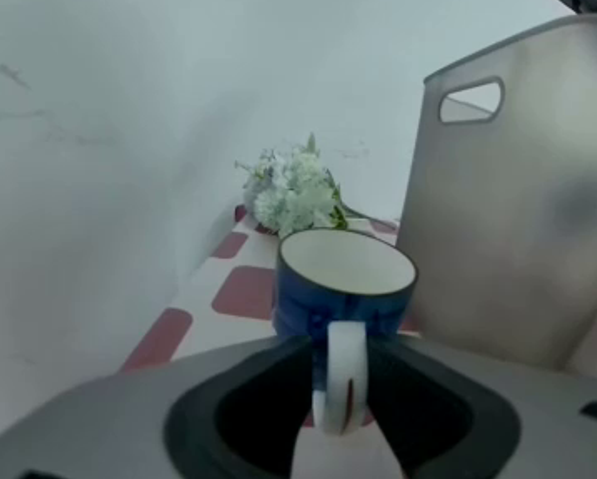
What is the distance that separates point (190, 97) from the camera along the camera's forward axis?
48.5cm

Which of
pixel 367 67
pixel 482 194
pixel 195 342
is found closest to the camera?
pixel 482 194

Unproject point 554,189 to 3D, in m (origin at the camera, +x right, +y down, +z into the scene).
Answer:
(0.116, -0.021, 0.078)

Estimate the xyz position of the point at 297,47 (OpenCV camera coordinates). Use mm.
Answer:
(-14, -389, 430)

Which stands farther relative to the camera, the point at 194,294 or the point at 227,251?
the point at 227,251

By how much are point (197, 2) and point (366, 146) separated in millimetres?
488

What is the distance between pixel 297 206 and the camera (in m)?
0.331

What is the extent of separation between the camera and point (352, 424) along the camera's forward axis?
0.093 meters

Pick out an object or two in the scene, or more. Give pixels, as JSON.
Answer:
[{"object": "cup", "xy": [342, 284]}]

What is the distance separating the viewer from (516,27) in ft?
1.094

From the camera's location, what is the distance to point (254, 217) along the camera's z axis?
0.440 metres

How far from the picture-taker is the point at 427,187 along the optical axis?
0.675 ft

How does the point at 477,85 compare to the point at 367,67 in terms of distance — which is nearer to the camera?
the point at 477,85

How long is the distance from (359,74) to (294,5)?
20.3 centimetres

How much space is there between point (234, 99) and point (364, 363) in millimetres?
545

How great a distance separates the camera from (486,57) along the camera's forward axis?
0.365 feet

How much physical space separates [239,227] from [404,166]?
373 mm

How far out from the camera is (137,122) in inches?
16.25
